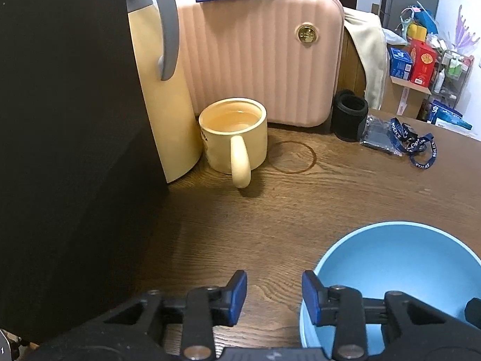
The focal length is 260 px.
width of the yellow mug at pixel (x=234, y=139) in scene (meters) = 0.09
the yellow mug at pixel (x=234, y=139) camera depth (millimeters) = 318
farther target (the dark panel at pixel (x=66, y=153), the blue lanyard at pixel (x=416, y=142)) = blue lanyard
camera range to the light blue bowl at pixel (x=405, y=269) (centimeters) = 20
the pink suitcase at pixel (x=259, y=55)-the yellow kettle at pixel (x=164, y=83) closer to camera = yellow kettle
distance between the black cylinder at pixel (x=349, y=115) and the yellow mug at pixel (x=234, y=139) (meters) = 0.19
